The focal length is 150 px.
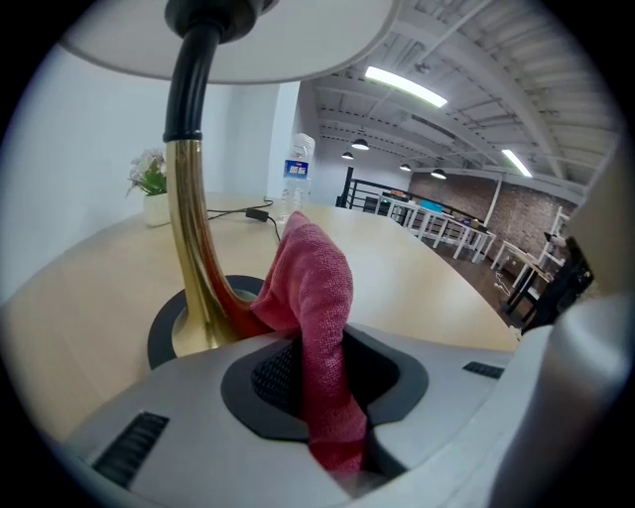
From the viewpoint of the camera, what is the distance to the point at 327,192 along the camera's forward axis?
17.751ft

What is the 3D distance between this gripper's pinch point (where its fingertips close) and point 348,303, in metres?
0.025

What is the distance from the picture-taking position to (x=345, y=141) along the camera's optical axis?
181.13 inches

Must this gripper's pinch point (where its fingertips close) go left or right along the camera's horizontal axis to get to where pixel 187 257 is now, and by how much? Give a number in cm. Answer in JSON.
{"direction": "left", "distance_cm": 8.5}

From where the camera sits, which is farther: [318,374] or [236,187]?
[236,187]

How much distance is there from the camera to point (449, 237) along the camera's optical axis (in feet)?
11.562

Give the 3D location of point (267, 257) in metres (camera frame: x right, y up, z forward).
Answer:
(-0.088, -0.014, 0.241)

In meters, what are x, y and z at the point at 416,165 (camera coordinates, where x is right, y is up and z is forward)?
(3.749, 3.269, 4.771)

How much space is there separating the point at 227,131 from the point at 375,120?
196.33 inches

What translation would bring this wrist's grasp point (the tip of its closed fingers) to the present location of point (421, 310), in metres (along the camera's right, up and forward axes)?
(0.135, -0.034, 0.069)

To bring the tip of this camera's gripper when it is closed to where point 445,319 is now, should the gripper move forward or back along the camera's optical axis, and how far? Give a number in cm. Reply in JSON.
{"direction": "forward", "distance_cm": 5.3}

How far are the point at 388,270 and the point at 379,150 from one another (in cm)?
605.6

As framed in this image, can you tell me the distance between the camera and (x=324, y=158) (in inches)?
193.35

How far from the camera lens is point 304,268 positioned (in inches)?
4.08

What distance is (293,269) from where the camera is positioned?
0.109m

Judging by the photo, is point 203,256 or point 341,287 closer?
point 203,256

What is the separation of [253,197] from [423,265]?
732 mm

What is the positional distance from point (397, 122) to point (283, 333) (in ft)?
17.611

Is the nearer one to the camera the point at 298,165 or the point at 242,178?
the point at 298,165

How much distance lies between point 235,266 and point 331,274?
0.563 feet

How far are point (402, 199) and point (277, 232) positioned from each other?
3114mm

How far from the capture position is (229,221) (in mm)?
359

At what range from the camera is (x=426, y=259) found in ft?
1.110

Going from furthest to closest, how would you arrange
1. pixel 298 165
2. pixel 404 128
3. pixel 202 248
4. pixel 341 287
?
pixel 404 128, pixel 298 165, pixel 341 287, pixel 202 248

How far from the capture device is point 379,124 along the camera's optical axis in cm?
368.4

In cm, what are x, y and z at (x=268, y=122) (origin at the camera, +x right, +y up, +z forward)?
(-34.9, 85.4, 79.7)

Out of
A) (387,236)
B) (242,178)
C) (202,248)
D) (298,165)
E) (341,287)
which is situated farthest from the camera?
(242,178)
